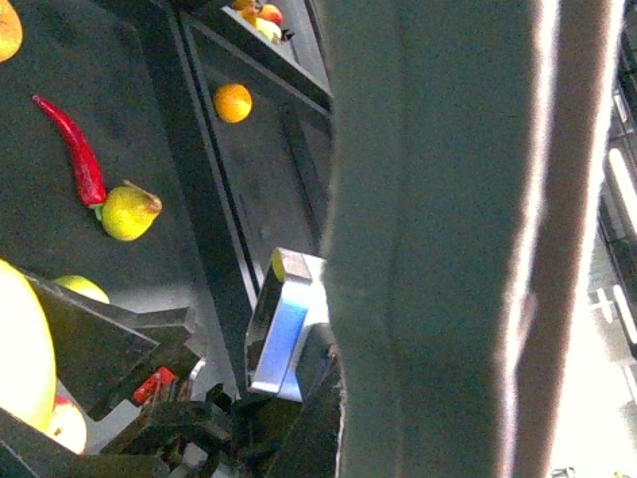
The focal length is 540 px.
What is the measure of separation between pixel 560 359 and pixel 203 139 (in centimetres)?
89.6

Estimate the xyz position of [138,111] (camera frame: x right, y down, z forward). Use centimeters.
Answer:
(-28.8, -20.4, 86.3)

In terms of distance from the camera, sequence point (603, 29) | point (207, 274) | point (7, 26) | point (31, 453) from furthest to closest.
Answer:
point (207, 274)
point (7, 26)
point (31, 453)
point (603, 29)

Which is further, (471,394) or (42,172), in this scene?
(42,172)

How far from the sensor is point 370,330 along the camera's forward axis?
0.204 ft

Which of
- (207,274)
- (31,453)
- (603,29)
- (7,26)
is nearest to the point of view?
(603,29)

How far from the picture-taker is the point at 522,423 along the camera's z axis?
6.4cm

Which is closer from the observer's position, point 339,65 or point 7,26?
point 339,65

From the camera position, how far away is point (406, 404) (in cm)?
6.2

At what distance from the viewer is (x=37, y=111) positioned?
26.00 inches

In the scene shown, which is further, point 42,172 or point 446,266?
point 42,172

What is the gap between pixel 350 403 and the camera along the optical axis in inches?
2.67

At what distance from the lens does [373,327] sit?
0.203 ft

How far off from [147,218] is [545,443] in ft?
2.236

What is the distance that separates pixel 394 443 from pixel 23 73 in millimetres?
738

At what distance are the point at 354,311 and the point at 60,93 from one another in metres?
0.756

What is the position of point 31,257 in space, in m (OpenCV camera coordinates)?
(-0.312, 0.020, 0.578)

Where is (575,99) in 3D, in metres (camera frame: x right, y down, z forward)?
(0.026, -0.014, 0.054)

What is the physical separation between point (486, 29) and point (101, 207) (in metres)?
0.701

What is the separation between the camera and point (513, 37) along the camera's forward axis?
0.049 metres

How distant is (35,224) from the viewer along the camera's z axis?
59.9cm

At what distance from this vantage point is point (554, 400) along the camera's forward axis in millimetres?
65

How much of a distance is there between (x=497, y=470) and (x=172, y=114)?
0.933 meters
